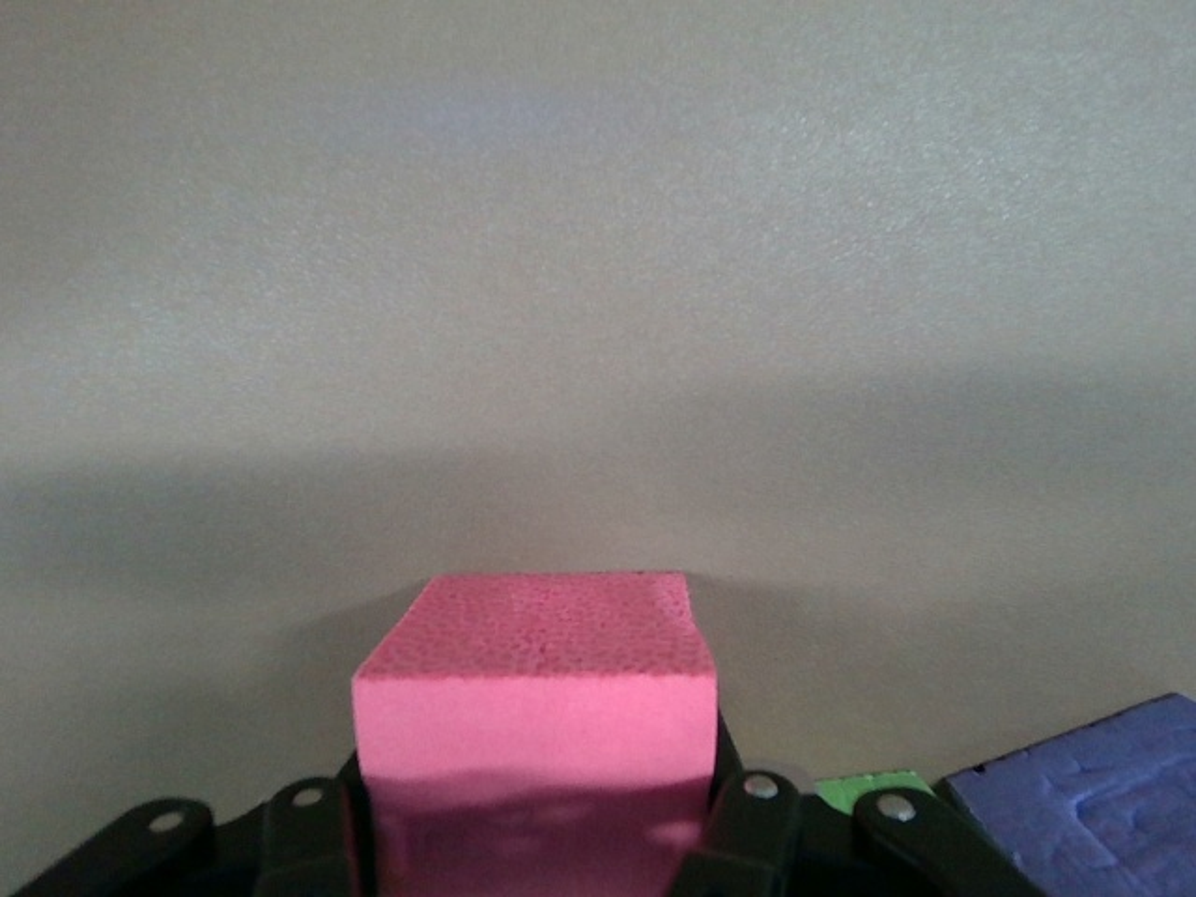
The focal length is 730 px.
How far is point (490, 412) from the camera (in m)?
0.167
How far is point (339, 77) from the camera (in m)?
0.156
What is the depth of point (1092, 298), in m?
0.165
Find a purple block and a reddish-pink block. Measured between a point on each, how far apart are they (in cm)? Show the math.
Purple block: at (1090, 808), depth ≈ 16.1 cm
Reddish-pink block: at (537, 709), depth ≈ 11.3 cm
Offset across the image ≈ 12.6 cm
Depth offset = 16.1 - 11.3 = 4.8 cm
Distance = sqrt(offset across the image^2 + depth offset^2) = sqrt(12.6^2 + 4.8^2) = 13.5 cm
